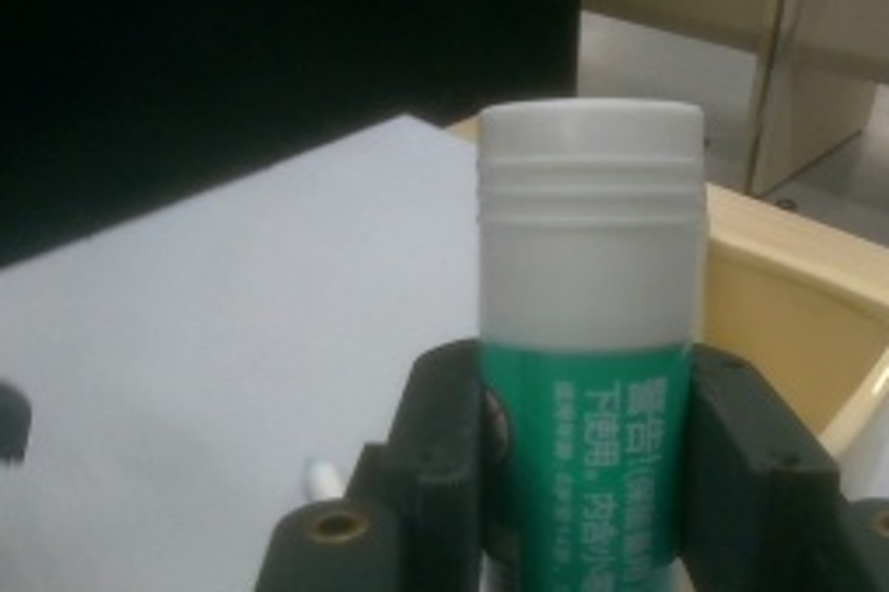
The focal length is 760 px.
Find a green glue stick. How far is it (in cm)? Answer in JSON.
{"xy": [589, 162], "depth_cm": 7.5}
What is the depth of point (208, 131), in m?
0.97
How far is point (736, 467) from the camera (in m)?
0.07
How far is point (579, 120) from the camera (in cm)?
7.5
